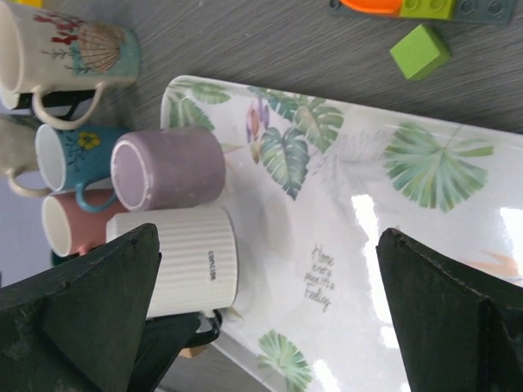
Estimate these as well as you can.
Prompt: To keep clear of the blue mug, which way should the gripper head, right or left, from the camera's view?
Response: right

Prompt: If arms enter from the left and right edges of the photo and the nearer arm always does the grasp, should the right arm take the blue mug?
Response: no

